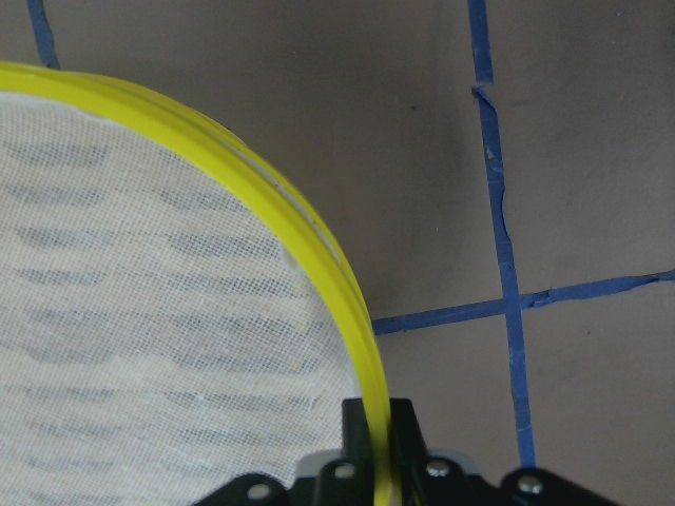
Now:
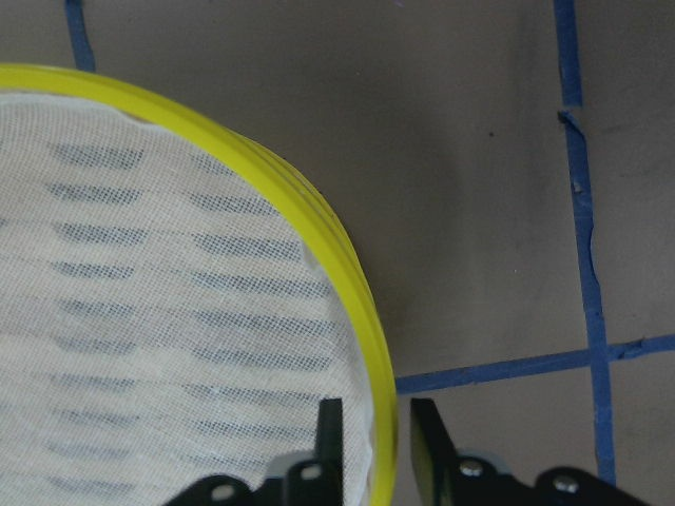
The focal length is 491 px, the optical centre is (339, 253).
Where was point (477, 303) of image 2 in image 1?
[404, 258]
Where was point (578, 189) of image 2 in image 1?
[490, 156]
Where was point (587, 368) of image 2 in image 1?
[503, 316]
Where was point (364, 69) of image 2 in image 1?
[299, 48]
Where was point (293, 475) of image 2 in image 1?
on the gripper
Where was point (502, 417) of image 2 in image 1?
[429, 361]
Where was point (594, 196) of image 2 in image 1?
[504, 163]
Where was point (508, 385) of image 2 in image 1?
[433, 332]
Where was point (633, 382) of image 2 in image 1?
[542, 327]
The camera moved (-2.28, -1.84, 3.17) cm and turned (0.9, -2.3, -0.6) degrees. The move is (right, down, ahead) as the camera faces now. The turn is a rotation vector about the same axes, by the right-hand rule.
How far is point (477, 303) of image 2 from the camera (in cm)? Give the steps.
In image 1: (404, 258)
Lens distortion: small
Without the rotation = (404, 258) rotated by (-0.9, 2.3, 0.6) degrees = (424, 267)
Parallax in x = 424 - 477 = -53 px
Pixels from centre = 424 - 339 = 85 px
Depth = (focal length × move right - pixels from centre × move ahead) / parallax = (491 × (-2.28) - 85 × 3.17) / (-53) = (-1119.48 - 269.45) / (-53) = -1388.93 / (-53) = 26.2 cm
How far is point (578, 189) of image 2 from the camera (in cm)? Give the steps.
In image 1: (490, 156)
Lens distortion: small
Without the rotation = (490, 156) rotated by (-0.9, 2.3, 0.6) degrees = (512, 164)
Parallax in x = 512 - 578 = -66 px
Pixels from centre = 512 - 339 = 173 px
Depth = (focal length × move right - pixels from centre × move ahead) / parallax = (491 × (-2.28) - 173 × 3.17) / (-66) = (-1119.48 - 548.41) / (-66) = -1667.89 / (-66) = 25.3 cm
